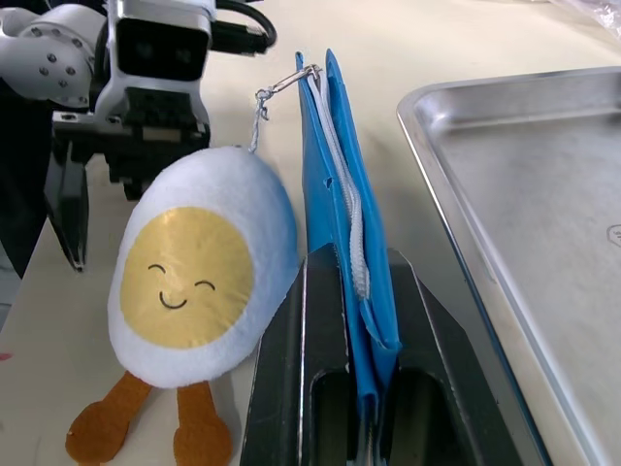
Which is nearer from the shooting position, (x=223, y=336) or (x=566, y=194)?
(x=223, y=336)

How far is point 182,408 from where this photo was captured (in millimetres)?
142

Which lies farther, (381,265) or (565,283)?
(565,283)

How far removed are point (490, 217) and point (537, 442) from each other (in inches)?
4.36

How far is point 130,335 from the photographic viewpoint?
13.7 centimetres

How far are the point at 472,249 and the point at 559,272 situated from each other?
0.130ft

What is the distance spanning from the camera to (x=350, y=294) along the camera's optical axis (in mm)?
68

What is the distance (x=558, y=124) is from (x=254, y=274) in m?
0.244

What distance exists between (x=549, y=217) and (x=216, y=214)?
165 mm

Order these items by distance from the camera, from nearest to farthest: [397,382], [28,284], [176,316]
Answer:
[397,382] < [176,316] < [28,284]

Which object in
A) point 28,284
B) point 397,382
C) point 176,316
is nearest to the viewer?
point 397,382

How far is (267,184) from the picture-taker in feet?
0.534

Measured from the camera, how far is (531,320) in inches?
5.86

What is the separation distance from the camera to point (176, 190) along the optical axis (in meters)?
0.150

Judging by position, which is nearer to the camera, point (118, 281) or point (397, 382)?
point (397, 382)

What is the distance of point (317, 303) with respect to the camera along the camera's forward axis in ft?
0.222

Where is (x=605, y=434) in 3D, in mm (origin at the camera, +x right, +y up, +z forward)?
(90, -62, 114)

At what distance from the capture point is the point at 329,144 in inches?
4.01

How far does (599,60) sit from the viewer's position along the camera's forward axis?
13.74 inches

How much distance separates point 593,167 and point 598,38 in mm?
273

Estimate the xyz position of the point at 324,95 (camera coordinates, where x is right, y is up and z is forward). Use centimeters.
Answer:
(0.5, 4.3, 12.3)

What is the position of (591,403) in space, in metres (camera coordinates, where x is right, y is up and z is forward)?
(0.091, -0.057, 0.122)

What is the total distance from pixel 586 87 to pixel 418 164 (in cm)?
17.0
